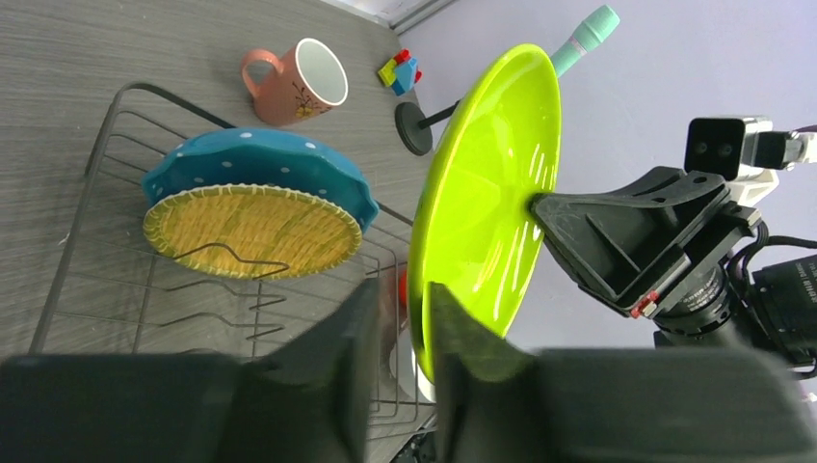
Which sideways direction, left or right, would bring the gripper nearer to the pink mug @ (302,89) as the camera sees it?

Left.

To look directly at the blue plate @ (230,156), should a person sharing the camera's viewpoint turn left or right?

Left.

